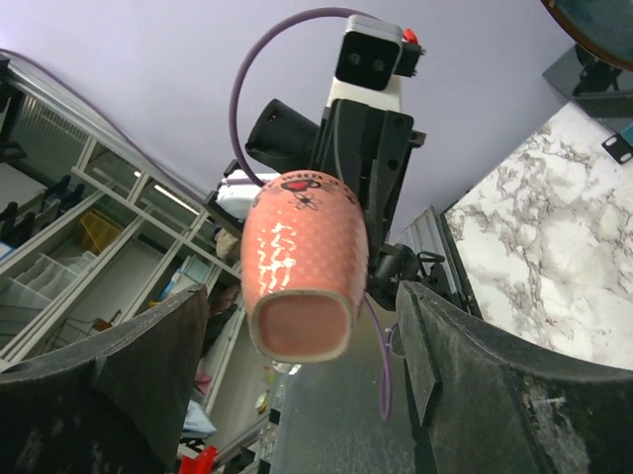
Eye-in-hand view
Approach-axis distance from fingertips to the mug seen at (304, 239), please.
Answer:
2.6 centimetres
